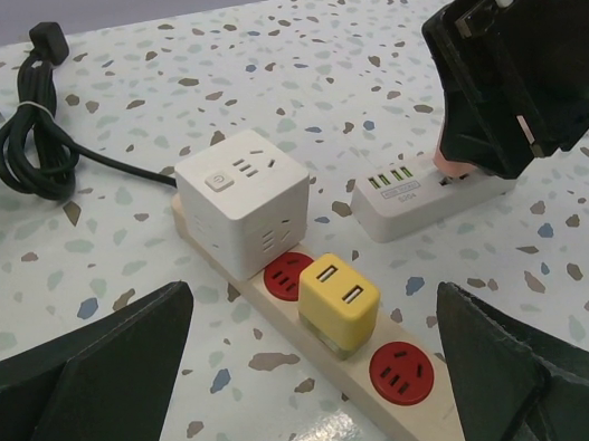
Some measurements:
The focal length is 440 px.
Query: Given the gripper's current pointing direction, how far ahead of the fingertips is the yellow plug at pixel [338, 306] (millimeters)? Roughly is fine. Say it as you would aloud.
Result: Thirty-one millimetres.
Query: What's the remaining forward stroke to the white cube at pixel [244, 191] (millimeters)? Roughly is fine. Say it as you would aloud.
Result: Ninety-three millimetres.
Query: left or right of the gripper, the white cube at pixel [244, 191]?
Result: Left.
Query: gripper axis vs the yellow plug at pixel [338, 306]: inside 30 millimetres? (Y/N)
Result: N.
